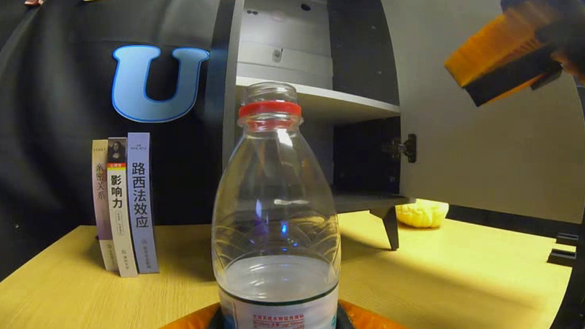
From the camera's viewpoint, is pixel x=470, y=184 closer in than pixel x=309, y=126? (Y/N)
Y
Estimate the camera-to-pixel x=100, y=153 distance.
Close to 30.0 centimetres.
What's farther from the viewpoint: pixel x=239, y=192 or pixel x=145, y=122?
Pixel x=145, y=122 is further away.
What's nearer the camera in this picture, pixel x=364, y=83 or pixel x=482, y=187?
Should be pixel x=482, y=187.
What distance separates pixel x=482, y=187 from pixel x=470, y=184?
Around 2.3 centimetres.
